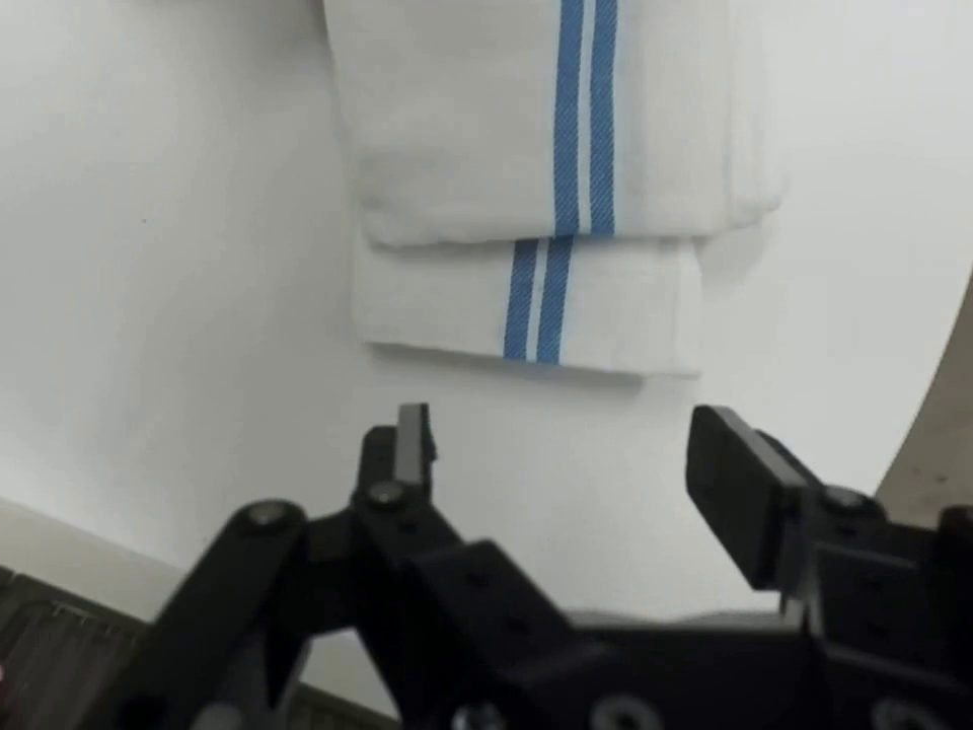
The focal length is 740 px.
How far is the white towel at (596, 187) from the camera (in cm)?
31.1
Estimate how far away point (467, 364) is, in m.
0.377
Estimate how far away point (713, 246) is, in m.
0.371
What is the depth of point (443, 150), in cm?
30.7
